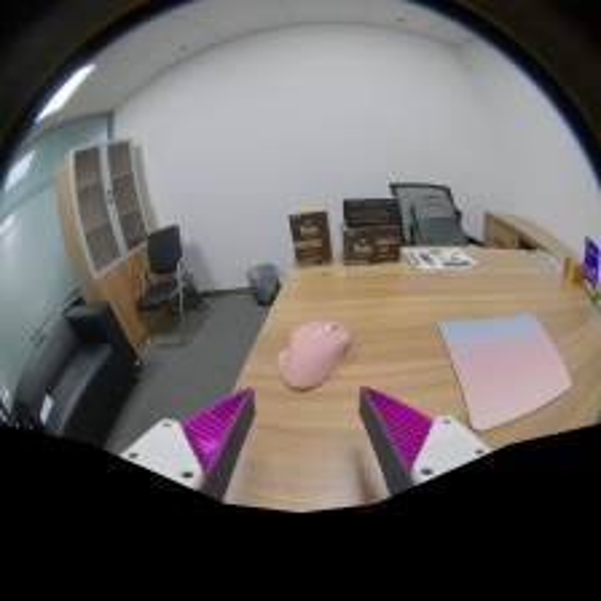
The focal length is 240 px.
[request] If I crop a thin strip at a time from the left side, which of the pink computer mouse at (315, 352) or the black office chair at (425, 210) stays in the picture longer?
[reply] The black office chair
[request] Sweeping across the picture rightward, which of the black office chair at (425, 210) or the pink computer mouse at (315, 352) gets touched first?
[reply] The pink computer mouse
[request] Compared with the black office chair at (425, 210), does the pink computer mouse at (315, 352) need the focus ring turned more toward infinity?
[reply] No
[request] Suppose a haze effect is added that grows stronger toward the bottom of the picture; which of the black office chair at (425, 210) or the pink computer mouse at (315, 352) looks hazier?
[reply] The pink computer mouse
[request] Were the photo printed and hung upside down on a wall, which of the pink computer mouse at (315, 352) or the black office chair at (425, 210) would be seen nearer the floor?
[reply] The black office chair
